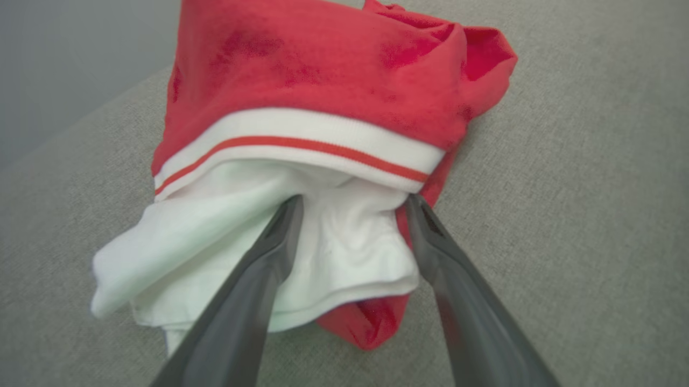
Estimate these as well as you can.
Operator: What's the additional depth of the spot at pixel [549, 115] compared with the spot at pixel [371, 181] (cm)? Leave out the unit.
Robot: 7.9
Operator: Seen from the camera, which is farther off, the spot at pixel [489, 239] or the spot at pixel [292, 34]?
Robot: spot at pixel [489, 239]
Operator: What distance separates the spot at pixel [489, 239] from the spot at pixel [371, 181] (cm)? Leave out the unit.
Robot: 7.7
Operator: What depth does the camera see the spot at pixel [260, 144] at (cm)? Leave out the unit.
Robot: 9.0
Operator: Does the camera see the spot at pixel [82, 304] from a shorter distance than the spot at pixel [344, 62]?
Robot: No.
